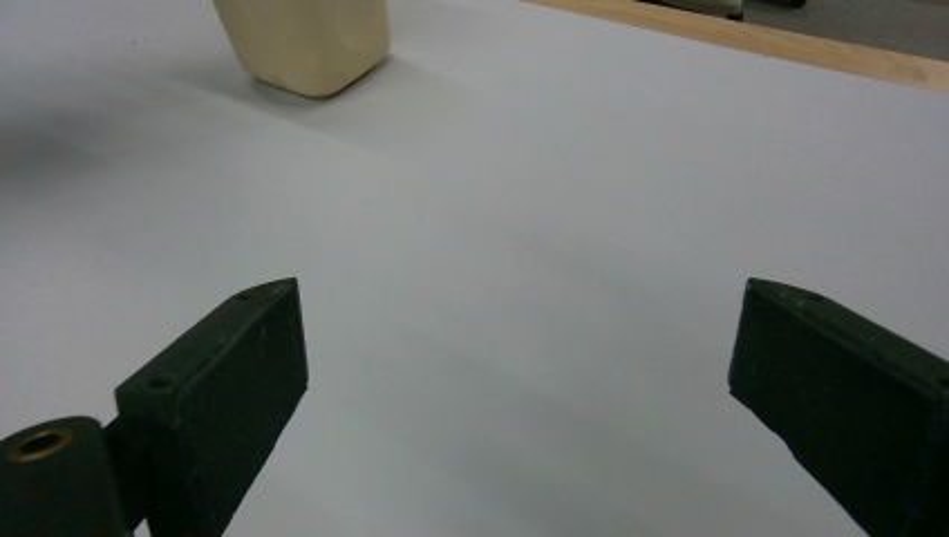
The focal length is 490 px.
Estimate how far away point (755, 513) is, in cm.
14.8
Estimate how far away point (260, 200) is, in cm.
24.7
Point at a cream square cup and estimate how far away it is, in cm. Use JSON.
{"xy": [307, 43], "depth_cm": 27.3}
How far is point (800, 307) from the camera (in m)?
0.080
